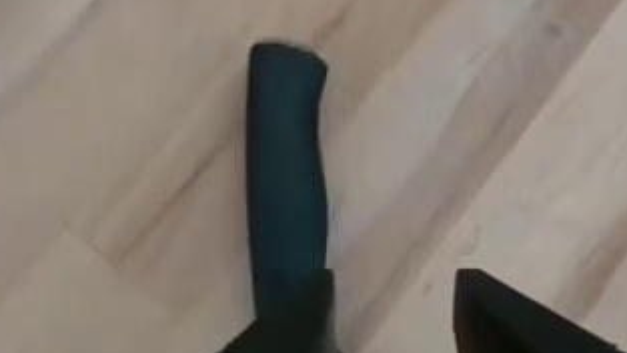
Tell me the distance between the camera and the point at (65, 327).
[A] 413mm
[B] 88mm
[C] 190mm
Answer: [C]
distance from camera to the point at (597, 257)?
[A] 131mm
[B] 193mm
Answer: [B]
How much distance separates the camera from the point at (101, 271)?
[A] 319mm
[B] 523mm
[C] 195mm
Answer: [C]
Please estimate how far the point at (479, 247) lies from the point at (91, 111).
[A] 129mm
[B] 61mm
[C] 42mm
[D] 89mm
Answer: [A]
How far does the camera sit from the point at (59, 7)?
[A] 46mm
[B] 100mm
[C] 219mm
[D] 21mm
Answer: [C]
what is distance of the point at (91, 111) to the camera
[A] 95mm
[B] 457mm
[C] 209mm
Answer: [C]
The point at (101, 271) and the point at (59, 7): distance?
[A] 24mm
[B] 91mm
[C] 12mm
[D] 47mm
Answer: [B]
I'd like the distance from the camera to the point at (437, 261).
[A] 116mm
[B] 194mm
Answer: [B]
